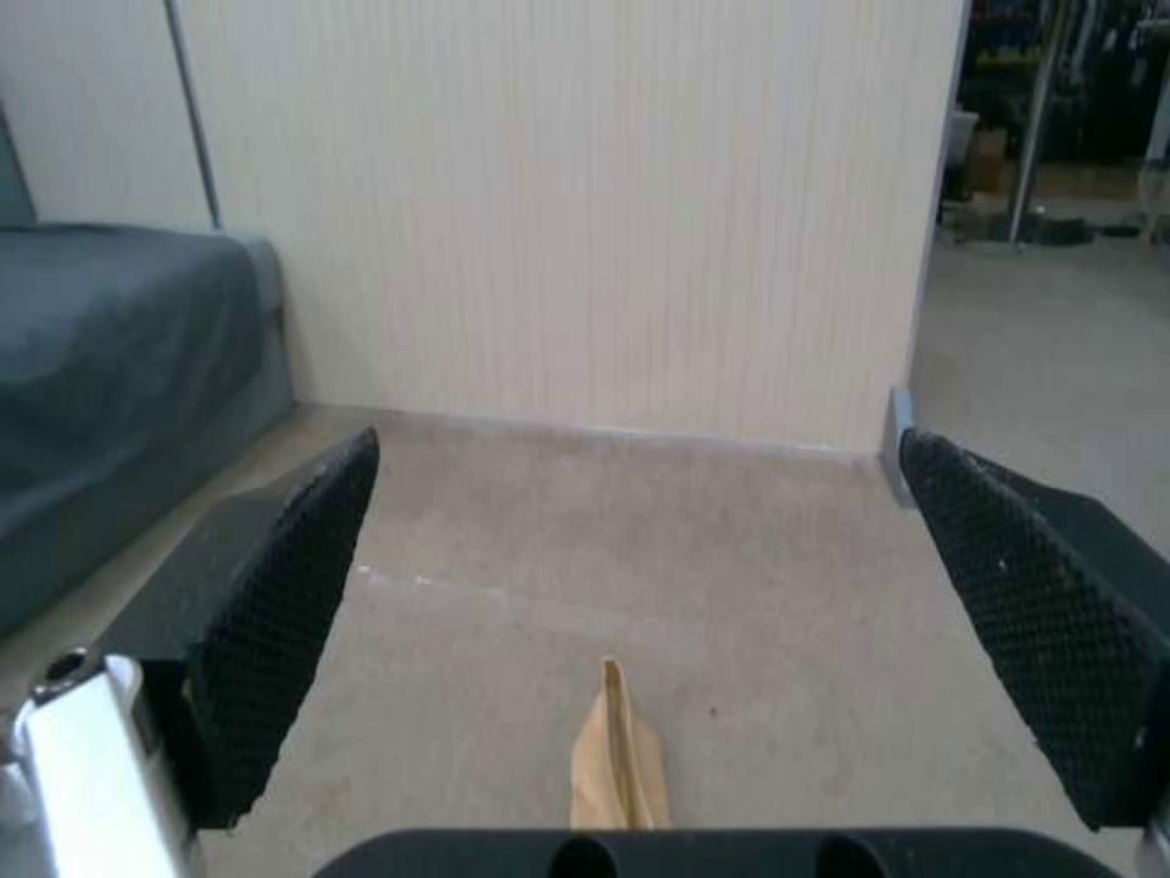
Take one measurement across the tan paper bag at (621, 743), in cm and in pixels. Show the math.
Real span ≈ 9.0 cm
Edges: (575, 743), (659, 743)
Span in the image = 659 − 575 = 84 px
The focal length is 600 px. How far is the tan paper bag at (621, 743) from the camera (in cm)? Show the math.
Depth = focal length × real span ÷ span in the image = 600 × 9.0 ÷ 84 = 64.3 cm
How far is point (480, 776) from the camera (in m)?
0.63
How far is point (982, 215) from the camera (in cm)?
266.6
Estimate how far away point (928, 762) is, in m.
0.63
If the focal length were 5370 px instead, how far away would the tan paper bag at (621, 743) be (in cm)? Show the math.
Depth = focal length × real span ÷ span in the image = 5370 × 9.0 ÷ 84 = 575.4 cm
